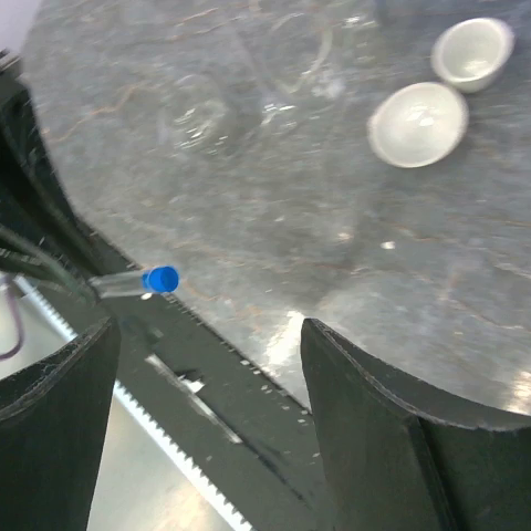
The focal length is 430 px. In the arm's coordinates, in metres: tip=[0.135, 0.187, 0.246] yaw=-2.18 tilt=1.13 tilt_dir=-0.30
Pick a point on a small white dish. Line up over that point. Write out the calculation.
Small white dish: at (472, 52)
Spot straight below the gripper: (373, 334)
Offset right in the image ≈ 0.089 m
Offset up in the image ≈ 0.204 m
Image right, in the arm's axes = (cos(yaw), sin(yaw)) = (cos(-2.18), sin(-2.18)) = (-0.572, -0.820)
Image up, in the arm's axes = (-sin(yaw), cos(yaw)) = (0.820, -0.572)
Move = offset right × image right + offset up × image up = 0.089 × (-0.572, -0.820) + 0.204 × (0.820, -0.572) = (0.116, -0.190) m
Goal = tip + move = (0.135, 0.187) + (0.116, -0.190) = (0.251, -0.003) m
Distance to move = √(0.116² + (-0.190)²) = 0.223 m
Lined up to begin with (within 0.02 m)? 0.223 ≥ 0.02, so no
